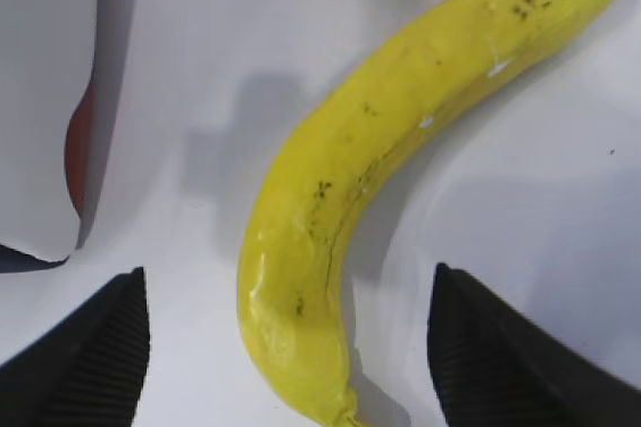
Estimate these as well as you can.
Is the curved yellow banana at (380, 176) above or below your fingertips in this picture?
In the picture, the curved yellow banana at (380, 176) is above the fingertips.

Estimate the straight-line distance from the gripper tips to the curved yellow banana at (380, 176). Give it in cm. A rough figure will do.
The curved yellow banana at (380, 176) is 7 centimeters away.

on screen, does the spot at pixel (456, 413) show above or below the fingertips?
In the image, the spot at pixel (456, 413) is below the fingertips.

